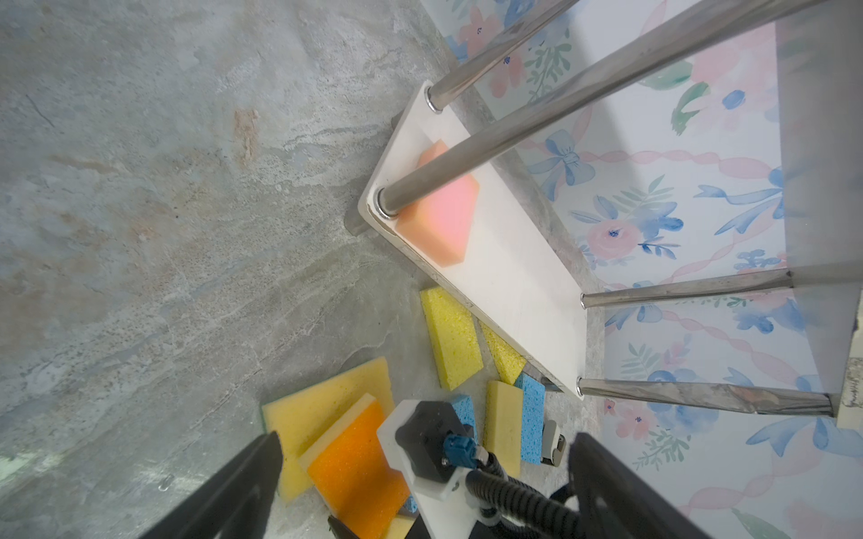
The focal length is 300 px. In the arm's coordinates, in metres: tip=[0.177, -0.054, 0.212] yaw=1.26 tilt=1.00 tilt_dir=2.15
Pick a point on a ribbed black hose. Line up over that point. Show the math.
Ribbed black hose: at (492, 489)
Spot straight below the gripper: (243, 393)
Offset right in the picture ≈ 0.106 m
Offset up in the picture ≈ -0.050 m
Picture right, in the arm's axes = (cos(yaw), sin(yaw)) = (cos(1.26), sin(1.26)) = (0.306, 0.952)
Picture up, in the arm's axes = (-sin(yaw), cos(yaw)) = (-0.952, 0.306)
Move = offset right × picture right + offset up × picture up = 0.106 × (0.306, 0.952) + (-0.050) × (-0.952, 0.306) = (0.080, 0.086) m
Goal = tip + move = (0.177, -0.054) + (0.080, 0.086) = (0.257, 0.032) m
Length of the move = √(0.080² + 0.086²) = 0.117 m
Lined up before moving (within 0.02 m)? 0.117 ≥ 0.02, so no
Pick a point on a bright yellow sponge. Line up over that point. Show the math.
Bright yellow sponge: at (447, 317)
Spot straight below the gripper: (243, 393)
Offset right in the picture ≈ 0.219 m
Offset up in the picture ≈ 0.070 m
Picture right, in the arm's axes = (cos(yaw), sin(yaw)) = (cos(1.26), sin(1.26)) = (0.306, 0.952)
Picture up, in the arm's axes = (-sin(yaw), cos(yaw)) = (-0.952, 0.306)
Move = offset right × picture right + offset up × picture up = 0.219 × (0.306, 0.952) + 0.070 × (-0.952, 0.306) = (0.000, 0.230) m
Goal = tip + move = (0.177, -0.054) + (0.000, 0.230) = (0.177, 0.176) m
Length of the move = √(0.000² + 0.230²) = 0.230 m
Lined up before moving (within 0.02 m)? 0.230 ≥ 0.02, so no
